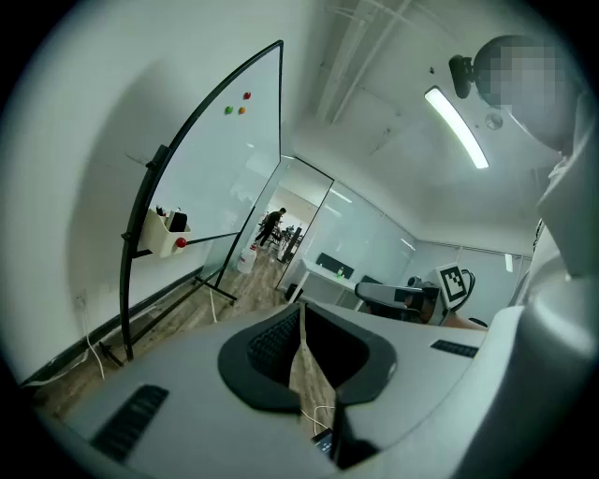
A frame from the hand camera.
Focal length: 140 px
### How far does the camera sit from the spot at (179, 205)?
The spot at (179, 205) lies at roughly 0.40 meters from the camera.

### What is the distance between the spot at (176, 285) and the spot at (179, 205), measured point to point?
The spot at (176, 285) and the spot at (179, 205) sit about 1.30 meters from each other.

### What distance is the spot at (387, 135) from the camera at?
Relative to the camera, the spot at (387, 135) sits at a depth of 2.15 meters.

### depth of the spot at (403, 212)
The depth of the spot at (403, 212) is 2.75 meters.

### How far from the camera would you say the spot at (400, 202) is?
Looking through the camera, the spot at (400, 202) is about 2.71 meters away.

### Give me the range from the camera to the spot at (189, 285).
Looking through the camera, the spot at (189, 285) is about 1.34 meters away.

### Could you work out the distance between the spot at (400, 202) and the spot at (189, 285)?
The straight-line distance between the spot at (400, 202) and the spot at (189, 285) is 3.98 meters.

